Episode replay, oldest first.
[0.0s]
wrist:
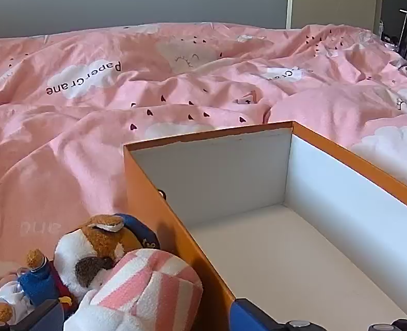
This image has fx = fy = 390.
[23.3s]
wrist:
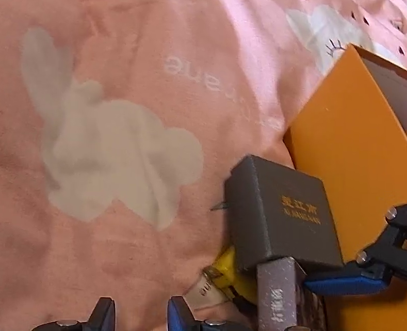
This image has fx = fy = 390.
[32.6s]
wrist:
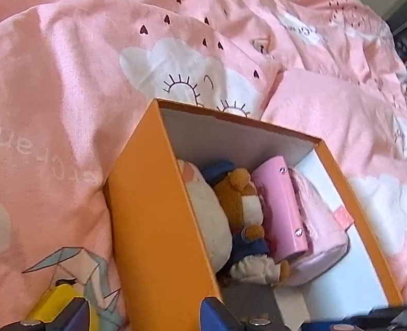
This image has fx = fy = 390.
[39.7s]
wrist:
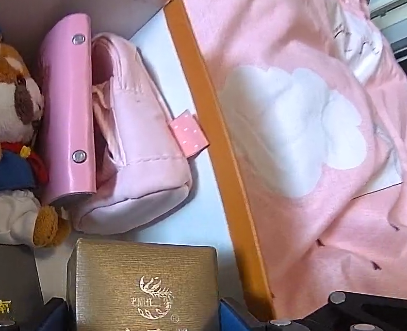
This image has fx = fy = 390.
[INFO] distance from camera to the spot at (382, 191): 347 millimetres
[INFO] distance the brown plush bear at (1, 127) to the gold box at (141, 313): 111 millimetres
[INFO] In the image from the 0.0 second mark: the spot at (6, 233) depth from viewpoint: 370 millimetres
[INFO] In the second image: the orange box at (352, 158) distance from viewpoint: 259 millimetres
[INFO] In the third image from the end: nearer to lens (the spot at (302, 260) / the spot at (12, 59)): the spot at (12, 59)
